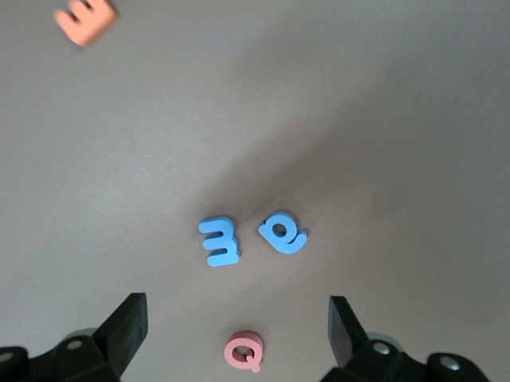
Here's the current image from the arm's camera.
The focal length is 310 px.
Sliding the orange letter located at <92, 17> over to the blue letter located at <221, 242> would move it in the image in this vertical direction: down.
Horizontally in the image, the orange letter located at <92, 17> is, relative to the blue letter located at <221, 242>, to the left.
